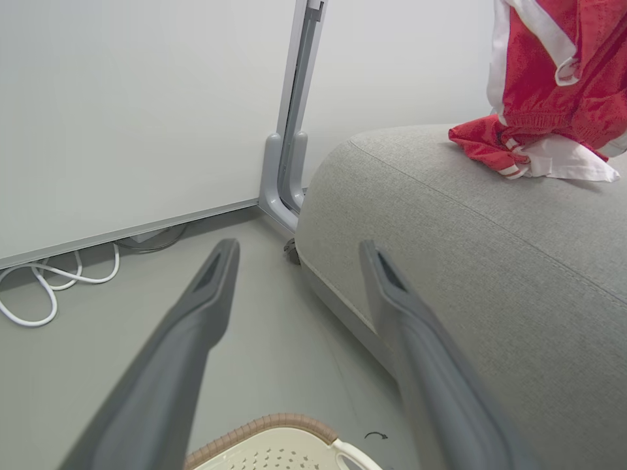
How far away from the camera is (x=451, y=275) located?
351mm

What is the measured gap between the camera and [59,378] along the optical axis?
0.434m

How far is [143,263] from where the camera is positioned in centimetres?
63.7

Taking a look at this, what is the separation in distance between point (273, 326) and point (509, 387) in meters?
0.375

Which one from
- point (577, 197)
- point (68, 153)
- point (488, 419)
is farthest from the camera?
point (68, 153)

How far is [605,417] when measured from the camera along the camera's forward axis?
10.41 inches

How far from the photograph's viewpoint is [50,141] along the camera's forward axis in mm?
437

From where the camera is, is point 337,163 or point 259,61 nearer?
point 337,163

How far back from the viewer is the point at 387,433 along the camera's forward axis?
0.469m

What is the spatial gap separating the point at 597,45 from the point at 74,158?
647 mm

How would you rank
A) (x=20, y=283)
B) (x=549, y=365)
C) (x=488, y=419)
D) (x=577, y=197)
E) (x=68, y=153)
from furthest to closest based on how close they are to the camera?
(x=20, y=283) > (x=68, y=153) > (x=577, y=197) > (x=549, y=365) > (x=488, y=419)

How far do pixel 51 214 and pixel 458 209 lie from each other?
0.595 m

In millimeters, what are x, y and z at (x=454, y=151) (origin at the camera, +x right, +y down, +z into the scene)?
(193, -115, 432)

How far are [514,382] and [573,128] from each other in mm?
277

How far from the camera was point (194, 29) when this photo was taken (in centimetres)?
47.9

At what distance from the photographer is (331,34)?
64.6cm

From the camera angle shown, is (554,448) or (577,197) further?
(577,197)

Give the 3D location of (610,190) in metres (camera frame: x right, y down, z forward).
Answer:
(0.382, -0.057, 0.397)

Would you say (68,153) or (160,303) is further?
(160,303)

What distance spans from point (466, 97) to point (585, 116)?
0.976m

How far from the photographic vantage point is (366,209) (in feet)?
1.403

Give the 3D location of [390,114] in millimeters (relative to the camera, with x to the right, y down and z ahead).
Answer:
(228, -356, 930)

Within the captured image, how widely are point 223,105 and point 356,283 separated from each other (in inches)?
15.96
